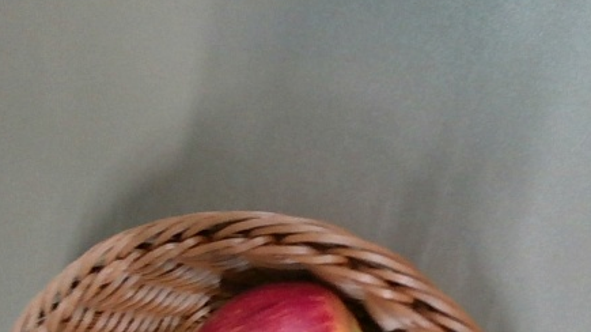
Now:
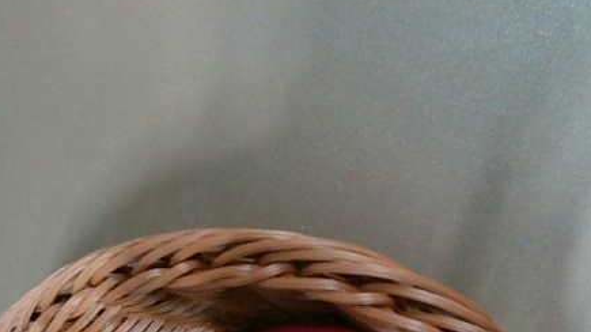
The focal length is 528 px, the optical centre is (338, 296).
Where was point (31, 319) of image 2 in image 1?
[72, 286]
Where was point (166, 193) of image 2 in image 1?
[166, 186]
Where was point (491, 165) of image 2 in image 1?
[425, 158]
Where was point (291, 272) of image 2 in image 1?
[272, 242]
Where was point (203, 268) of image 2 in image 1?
[206, 242]
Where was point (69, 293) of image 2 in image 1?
[102, 264]
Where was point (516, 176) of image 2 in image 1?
[445, 166]
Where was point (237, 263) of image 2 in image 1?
[231, 237]
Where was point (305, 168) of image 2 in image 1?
[279, 163]
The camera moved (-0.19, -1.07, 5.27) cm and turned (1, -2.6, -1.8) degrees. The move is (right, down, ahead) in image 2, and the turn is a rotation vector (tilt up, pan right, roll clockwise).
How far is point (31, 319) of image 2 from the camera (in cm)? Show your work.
Same point in image 1: (72, 286)
Lens distortion: small
Corrected for the turn = (72, 286) rotated by (-1, 2.6, 1.8) degrees = (102, 288)
Disparity in x = 102 - 31 = 71 px
Pixels from centre = 102 - 338 = -236 px
Depth = (focal length * move right - pixels from centre * move ahead) / disparity = (528 * (-0.19) - (-236) * 5.27) / 71 = (-100.32 - (-1243.72)) / 71 = 1143.4 / 71 = 16.1 cm
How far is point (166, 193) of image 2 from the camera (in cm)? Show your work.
Same point in image 1: (166, 186)
Lens distortion: small
Corrected for the turn = (166, 186) rotated by (-1, 2.6, 1.8) degrees = (196, 192)
Disparity in x = 196 - 166 = 30 px
Pixels from centre = 196 - 338 = -142 px
Depth = (focal length * move right - pixels from centre * move ahead) / disparity = (528 * (-0.19) - (-142) * 5.27) / 30 = (-100.32 - (-748.34)) / 30 = 648.02 / 30 = 21.6 cm
